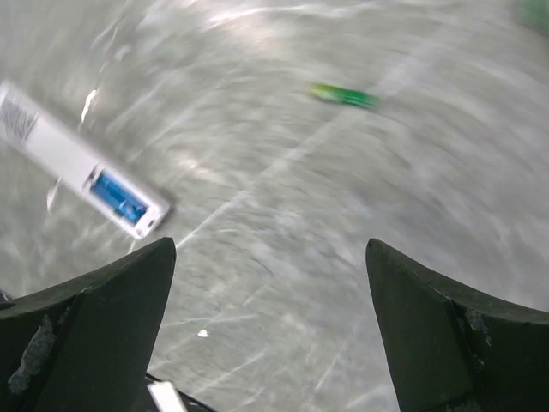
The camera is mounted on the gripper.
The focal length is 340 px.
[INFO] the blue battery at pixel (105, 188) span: 4 centimetres
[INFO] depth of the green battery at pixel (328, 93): 24 centimetres
